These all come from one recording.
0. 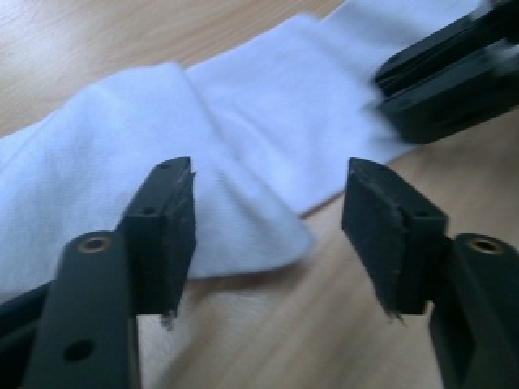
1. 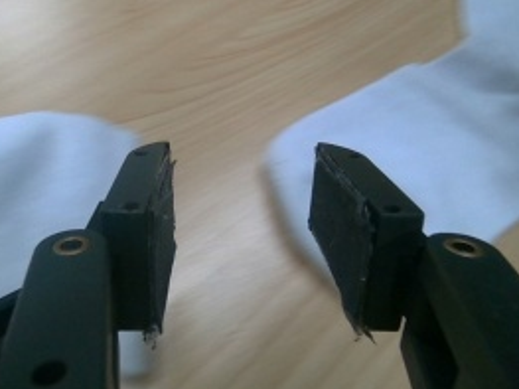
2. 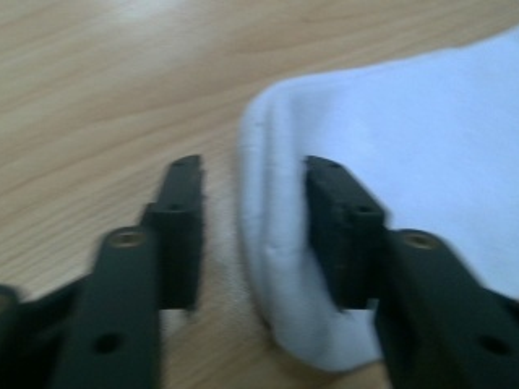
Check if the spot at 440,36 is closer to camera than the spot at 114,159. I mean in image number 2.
No.
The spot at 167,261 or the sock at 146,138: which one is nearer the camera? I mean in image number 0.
spot at 167,261
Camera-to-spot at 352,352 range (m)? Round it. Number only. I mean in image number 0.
0.11
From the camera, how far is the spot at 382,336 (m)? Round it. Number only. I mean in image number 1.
0.15
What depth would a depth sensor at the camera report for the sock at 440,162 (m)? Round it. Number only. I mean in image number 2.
0.11
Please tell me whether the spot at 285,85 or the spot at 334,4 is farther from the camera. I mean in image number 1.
spot at 334,4
